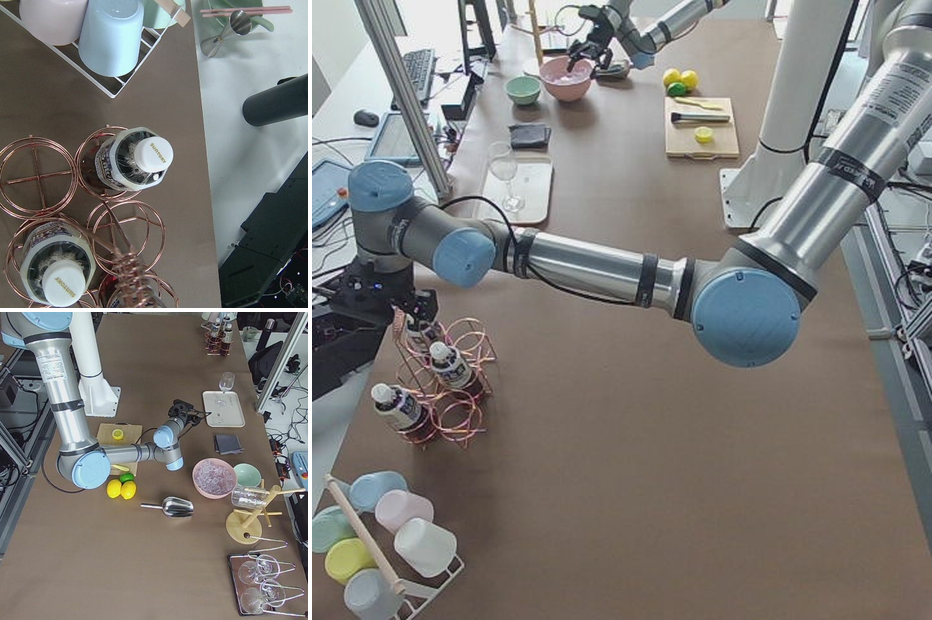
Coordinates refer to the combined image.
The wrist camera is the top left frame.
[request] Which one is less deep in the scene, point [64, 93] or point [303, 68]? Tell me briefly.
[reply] Point [64, 93], by the look of it.
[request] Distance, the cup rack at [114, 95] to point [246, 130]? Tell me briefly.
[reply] roughly 13.2 inches
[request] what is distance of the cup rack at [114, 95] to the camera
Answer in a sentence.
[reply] I'd estimate 17.9 inches.
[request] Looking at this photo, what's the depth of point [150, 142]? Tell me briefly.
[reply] 9.8 inches from the camera.
